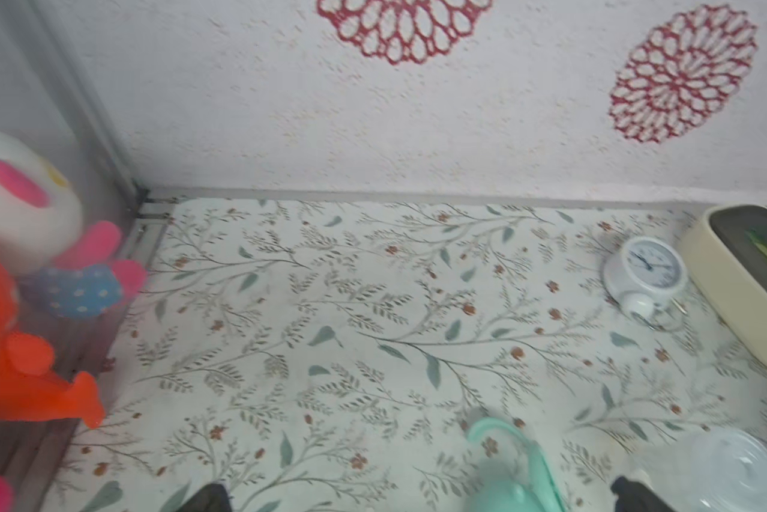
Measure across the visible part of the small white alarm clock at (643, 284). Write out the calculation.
True span ≈ 9.7 cm
Endpoints: (618, 305), (680, 256)
Span in the image = sqrt((680 - 618)^2 + (305 - 256)^2) = 79 px
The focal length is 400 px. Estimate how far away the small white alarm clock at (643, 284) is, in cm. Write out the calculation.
Distance from the camera = focal length * true span / span in the image = 400 * 9.7 / 79 = 49.1 cm
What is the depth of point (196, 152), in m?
0.55
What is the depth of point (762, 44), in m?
0.48
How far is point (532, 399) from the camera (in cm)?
42.0
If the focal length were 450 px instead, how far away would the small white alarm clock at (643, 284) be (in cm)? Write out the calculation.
Distance from the camera = focal length * true span / span in the image = 450 * 9.7 / 79 = 55.3 cm
